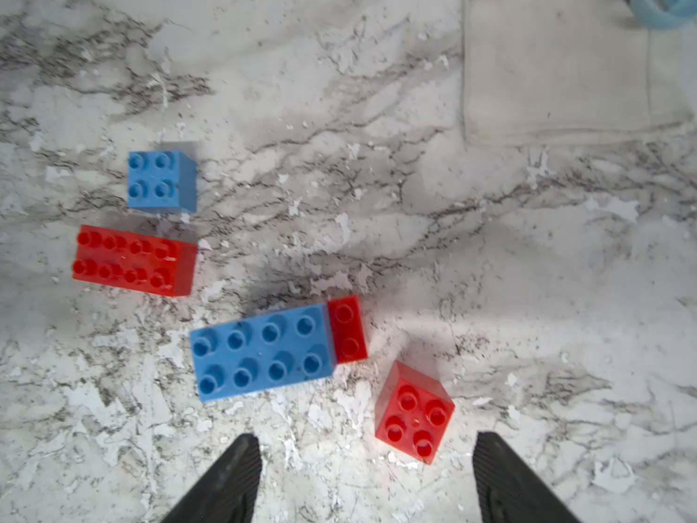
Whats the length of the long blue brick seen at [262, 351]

I'd say 6.5cm.

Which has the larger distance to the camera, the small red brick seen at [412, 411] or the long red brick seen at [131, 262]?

the long red brick

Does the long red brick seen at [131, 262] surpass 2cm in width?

Yep.

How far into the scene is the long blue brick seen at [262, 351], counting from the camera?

The long blue brick seen at [262, 351] sits about 14.5cm away.

